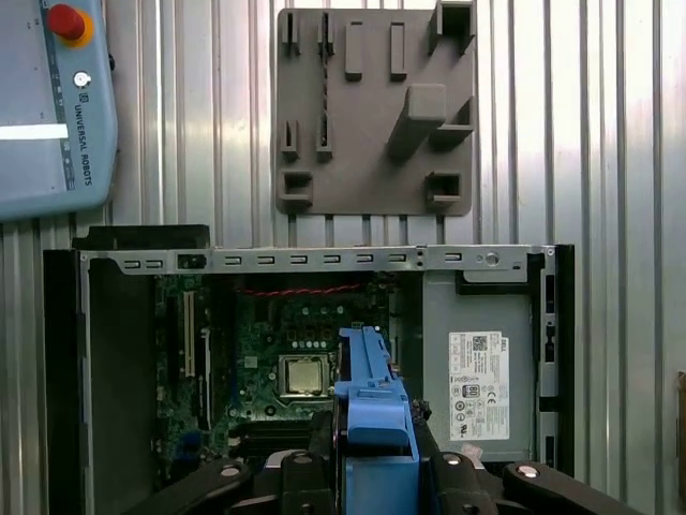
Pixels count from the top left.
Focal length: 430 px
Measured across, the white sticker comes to 1.7 in.
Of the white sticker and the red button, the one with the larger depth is the red button.
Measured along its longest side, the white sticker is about 3.1 in.
